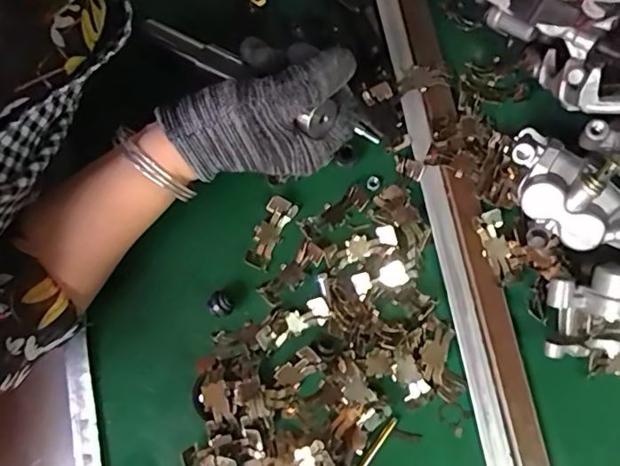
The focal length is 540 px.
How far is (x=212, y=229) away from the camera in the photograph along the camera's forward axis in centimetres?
39.5

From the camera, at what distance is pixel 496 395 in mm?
371

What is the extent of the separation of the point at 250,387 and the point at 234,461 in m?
0.049

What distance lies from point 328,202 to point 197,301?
118 millimetres

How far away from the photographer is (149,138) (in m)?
0.319

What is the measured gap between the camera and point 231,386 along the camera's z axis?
0.370 metres

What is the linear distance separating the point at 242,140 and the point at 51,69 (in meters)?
0.103

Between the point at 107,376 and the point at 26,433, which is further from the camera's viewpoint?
the point at 26,433

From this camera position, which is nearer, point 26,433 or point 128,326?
point 128,326

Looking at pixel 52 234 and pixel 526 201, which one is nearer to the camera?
pixel 52 234

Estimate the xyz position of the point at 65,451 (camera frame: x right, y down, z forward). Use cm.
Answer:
(-47.6, 42.4, 105.7)

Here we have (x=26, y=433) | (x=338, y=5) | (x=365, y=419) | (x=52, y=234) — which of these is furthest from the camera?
(x=26, y=433)

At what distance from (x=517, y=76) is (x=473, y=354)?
0.690ft

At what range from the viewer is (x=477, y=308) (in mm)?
383

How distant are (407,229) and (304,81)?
0.470 ft

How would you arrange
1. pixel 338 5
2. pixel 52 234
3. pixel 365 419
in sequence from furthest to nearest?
pixel 338 5 > pixel 365 419 > pixel 52 234

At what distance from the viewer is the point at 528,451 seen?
362mm

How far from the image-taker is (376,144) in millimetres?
408

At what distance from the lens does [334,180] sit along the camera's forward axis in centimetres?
40.3

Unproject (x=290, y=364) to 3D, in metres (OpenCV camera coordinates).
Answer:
(-0.014, 0.090, 0.373)

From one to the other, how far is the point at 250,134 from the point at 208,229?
0.358ft

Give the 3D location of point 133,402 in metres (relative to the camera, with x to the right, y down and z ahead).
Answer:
(-0.120, 0.116, 0.371)

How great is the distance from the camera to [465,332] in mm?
381
